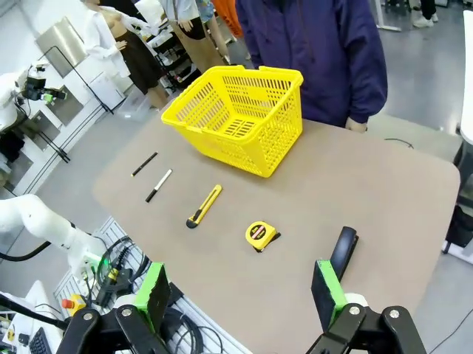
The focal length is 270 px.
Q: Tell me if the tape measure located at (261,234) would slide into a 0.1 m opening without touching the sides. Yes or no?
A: yes
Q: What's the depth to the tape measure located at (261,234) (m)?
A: 0.599
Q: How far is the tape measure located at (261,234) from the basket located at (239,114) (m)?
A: 0.466
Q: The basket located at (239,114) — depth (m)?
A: 0.902
